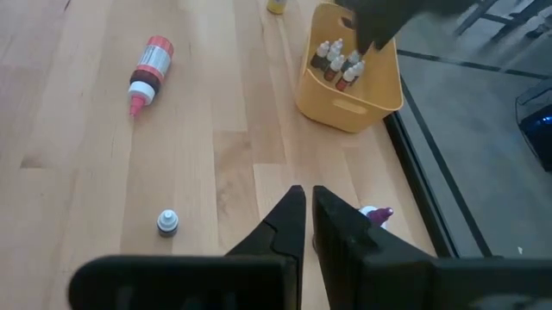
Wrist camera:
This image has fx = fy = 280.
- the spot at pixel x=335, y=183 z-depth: 0.382 metres
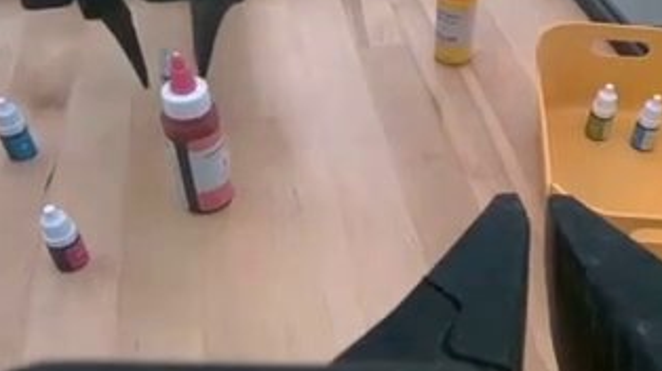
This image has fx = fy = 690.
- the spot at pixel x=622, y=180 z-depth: 0.491 metres
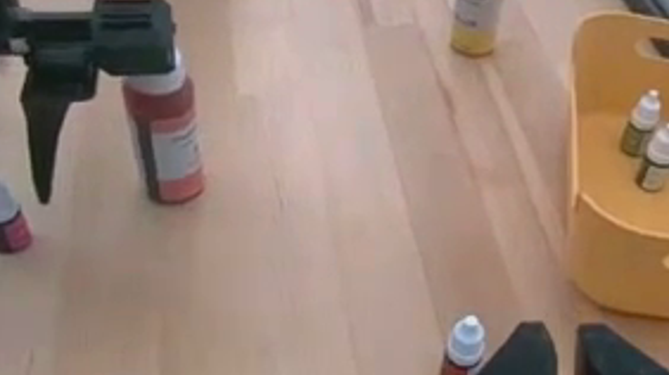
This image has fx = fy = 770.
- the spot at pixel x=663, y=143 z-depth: 0.469 metres
